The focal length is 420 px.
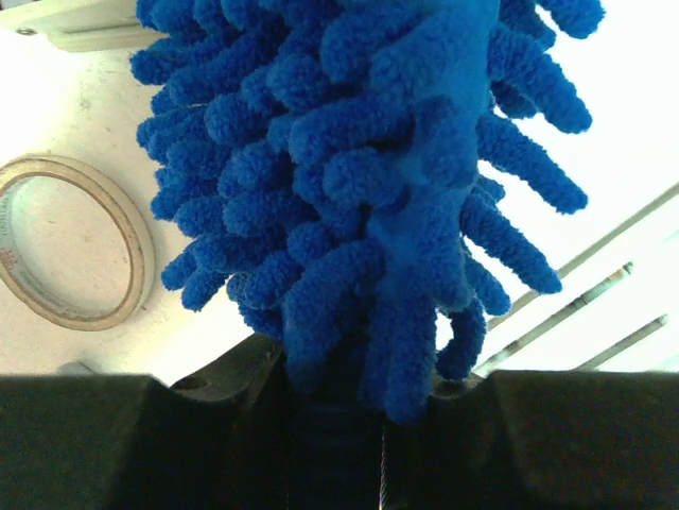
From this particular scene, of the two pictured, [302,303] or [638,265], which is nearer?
[302,303]

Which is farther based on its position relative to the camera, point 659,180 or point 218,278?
point 659,180

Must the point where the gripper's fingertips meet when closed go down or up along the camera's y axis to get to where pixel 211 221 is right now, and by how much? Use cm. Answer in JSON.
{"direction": "up", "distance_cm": 2.5}

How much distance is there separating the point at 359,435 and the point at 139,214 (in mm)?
166

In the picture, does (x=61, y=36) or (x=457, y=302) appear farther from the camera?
(x=61, y=36)

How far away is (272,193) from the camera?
0.079 m

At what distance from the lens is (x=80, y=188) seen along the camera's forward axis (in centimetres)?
19.5

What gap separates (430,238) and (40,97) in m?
0.209

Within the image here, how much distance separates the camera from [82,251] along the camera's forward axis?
0.718ft

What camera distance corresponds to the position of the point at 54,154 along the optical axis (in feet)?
0.662

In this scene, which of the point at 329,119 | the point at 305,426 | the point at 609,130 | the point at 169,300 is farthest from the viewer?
the point at 169,300

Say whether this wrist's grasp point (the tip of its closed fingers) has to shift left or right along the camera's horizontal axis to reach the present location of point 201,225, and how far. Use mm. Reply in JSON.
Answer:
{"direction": "left", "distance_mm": 27}

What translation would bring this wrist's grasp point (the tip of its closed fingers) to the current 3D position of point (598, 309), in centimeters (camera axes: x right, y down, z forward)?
(11.7, 0.7, 3.4)

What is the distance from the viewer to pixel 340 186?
6.9 cm

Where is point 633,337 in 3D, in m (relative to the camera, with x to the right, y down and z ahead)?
(0.132, 0.037, 0.186)

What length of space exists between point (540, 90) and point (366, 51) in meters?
0.032

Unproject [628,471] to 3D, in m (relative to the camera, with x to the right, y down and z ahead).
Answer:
(0.021, 0.016, 0.030)

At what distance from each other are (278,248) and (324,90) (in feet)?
0.105

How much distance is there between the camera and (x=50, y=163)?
0.633 feet

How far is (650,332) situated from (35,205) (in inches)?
11.93

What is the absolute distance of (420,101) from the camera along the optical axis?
0.224 ft

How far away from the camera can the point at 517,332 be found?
19.4cm

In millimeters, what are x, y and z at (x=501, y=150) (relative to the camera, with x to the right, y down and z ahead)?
(30, -20, 78)

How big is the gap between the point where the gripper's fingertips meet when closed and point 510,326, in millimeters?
94

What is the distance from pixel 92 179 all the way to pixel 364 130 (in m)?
0.173

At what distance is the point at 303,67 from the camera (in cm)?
6.9

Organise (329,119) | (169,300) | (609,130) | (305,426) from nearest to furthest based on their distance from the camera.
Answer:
(329,119) < (305,426) < (609,130) < (169,300)
